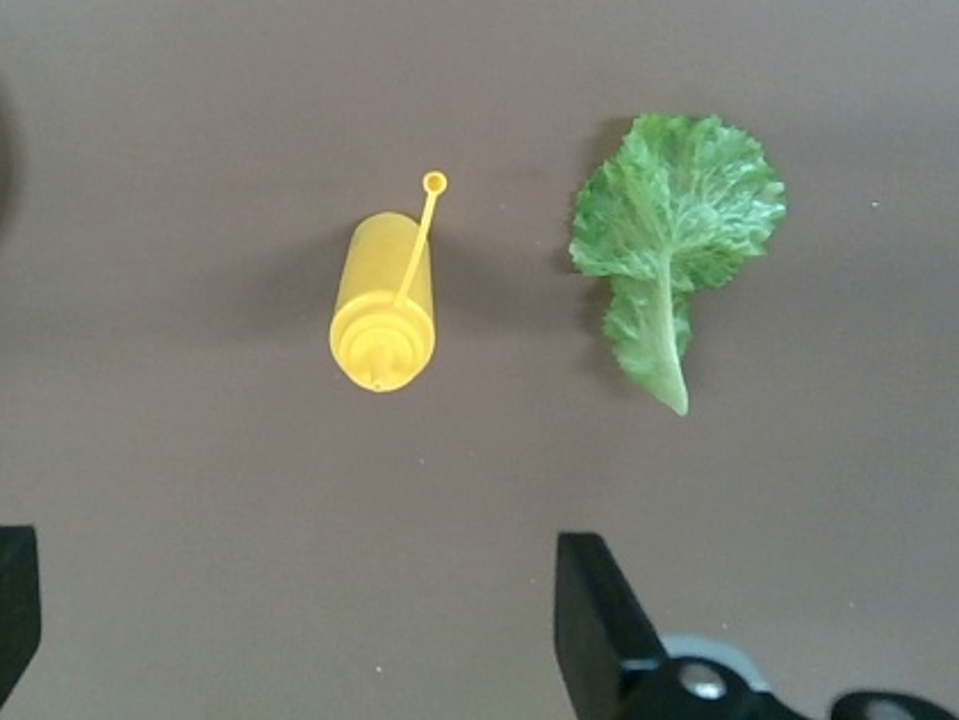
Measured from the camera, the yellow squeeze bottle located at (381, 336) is 0.39 meters away.
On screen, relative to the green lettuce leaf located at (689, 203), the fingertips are lower.
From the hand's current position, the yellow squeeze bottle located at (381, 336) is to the right.
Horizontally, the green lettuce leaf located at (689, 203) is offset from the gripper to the right.
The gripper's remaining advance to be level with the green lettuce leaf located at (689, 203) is 0.34 meters.
